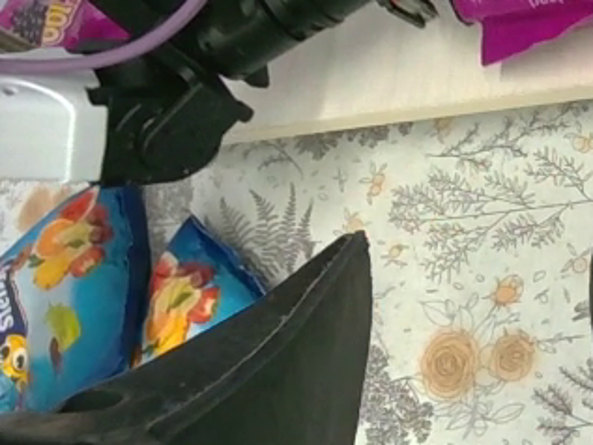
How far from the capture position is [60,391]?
25.78 inches

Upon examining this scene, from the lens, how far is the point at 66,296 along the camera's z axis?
2.223 feet

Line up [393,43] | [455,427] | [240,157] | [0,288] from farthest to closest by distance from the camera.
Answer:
[0,288] → [240,157] → [393,43] → [455,427]

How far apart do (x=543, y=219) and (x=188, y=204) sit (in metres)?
0.324

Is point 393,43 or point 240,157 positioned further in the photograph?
point 240,157

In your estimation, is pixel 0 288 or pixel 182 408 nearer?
pixel 182 408

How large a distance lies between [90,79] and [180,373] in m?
0.386

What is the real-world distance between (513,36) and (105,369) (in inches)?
15.26

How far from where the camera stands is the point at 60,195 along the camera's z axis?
825 millimetres

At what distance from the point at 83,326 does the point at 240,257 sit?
4.98 inches

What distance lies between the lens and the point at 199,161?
48.0 centimetres

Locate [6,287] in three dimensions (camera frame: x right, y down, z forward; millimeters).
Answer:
(-228, 50, 733)

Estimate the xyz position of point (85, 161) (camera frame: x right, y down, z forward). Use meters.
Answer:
(-0.106, -0.033, 0.456)

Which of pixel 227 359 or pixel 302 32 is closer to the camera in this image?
pixel 227 359

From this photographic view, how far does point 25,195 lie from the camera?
34.09 inches

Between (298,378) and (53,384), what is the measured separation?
60.3 centimetres

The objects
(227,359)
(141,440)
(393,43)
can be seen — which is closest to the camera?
(141,440)

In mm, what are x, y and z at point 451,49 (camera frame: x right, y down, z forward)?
(92, -103, 471)

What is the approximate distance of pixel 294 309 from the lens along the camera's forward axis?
10.8 cm

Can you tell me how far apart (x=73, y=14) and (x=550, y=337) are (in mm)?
560

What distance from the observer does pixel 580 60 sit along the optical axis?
0.406m

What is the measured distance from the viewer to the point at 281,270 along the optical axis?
1.957ft

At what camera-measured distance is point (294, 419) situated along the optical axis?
0.095 m
